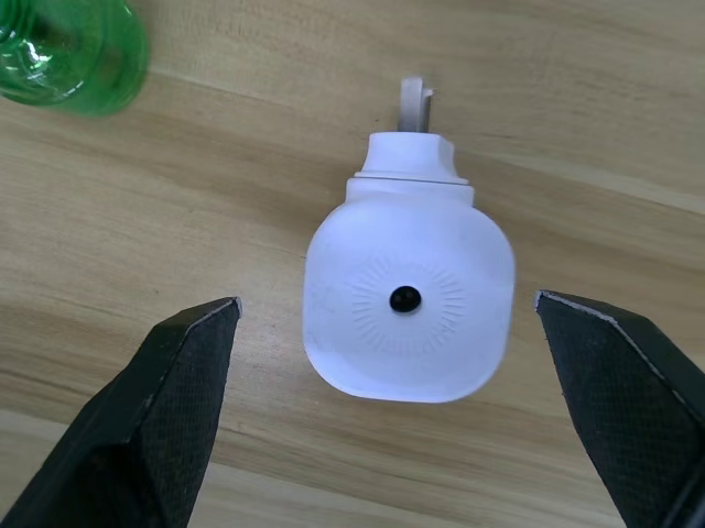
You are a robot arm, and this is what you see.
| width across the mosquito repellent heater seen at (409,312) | 0.049 m. |
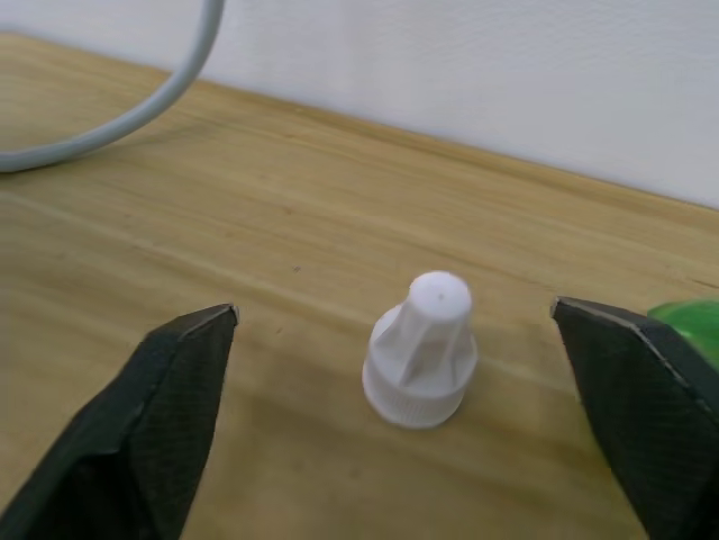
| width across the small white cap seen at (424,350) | 0.024 m. |
